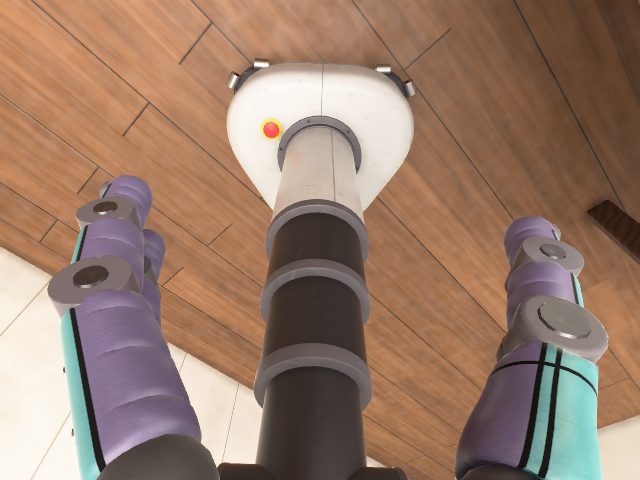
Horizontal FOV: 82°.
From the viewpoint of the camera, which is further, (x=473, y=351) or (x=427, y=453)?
(x=427, y=453)

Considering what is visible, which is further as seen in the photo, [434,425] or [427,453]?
[427,453]

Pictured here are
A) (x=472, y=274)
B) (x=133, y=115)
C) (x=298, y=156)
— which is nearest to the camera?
(x=298, y=156)

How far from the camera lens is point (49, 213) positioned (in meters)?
1.22

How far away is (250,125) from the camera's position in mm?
787

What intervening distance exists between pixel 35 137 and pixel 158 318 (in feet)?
4.31

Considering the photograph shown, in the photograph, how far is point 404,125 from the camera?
78.6 cm

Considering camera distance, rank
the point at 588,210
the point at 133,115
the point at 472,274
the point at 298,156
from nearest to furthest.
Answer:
the point at 298,156
the point at 133,115
the point at 588,210
the point at 472,274

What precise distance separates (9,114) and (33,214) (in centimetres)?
33.8

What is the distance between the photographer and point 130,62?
0.96 meters

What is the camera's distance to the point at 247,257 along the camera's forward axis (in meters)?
1.32

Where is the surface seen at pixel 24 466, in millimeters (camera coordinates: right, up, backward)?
(-822, -630, -1027)

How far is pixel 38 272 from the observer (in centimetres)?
135.1

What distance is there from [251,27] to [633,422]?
249.6cm

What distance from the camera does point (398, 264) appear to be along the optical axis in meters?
1.33

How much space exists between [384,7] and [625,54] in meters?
0.63

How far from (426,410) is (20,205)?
193.5 centimetres

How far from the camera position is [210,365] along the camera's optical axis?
168.6cm

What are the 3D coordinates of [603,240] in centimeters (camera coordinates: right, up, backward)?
(97.2, -0.2, -126.6)

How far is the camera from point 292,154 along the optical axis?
2.292 ft

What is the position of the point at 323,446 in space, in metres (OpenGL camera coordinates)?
(0.003, -0.153, -0.274)

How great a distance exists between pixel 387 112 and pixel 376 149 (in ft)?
0.27

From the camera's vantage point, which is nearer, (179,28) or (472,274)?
(179,28)
